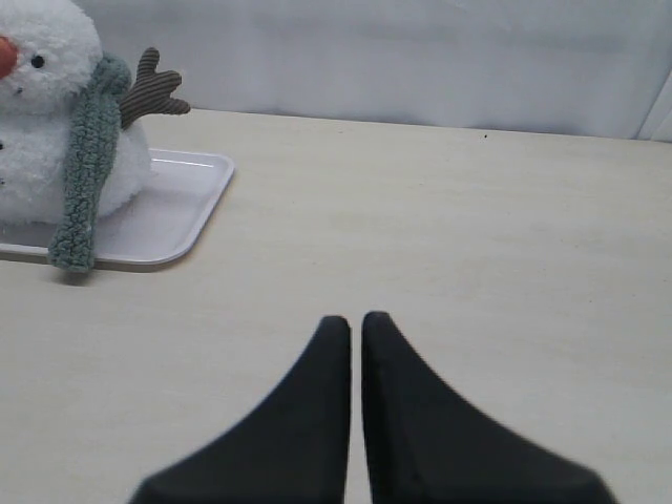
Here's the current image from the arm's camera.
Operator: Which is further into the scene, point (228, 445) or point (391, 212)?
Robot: point (391, 212)
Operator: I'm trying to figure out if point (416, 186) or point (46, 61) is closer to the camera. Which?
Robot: point (46, 61)
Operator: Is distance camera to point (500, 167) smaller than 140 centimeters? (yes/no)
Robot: yes
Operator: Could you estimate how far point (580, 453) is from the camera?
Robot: 30.7 centimeters
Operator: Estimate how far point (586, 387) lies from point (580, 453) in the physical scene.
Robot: 5.3 centimeters
